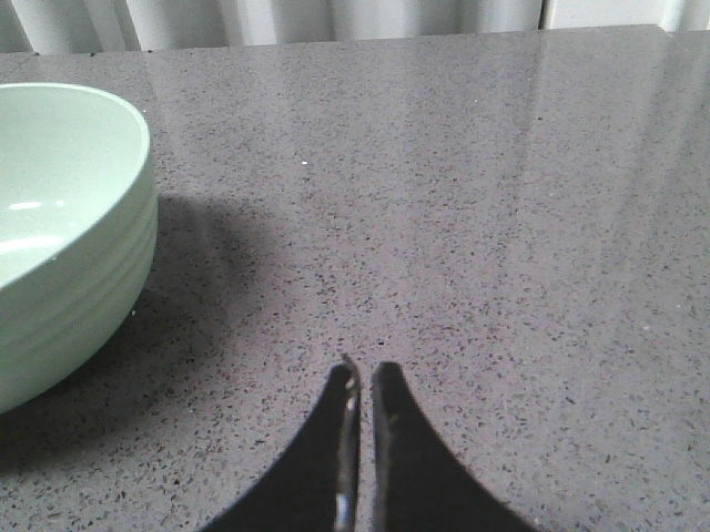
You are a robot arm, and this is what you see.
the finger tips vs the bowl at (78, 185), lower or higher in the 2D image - lower
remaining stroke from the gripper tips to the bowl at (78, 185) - 21.0 cm
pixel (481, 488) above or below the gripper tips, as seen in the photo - below
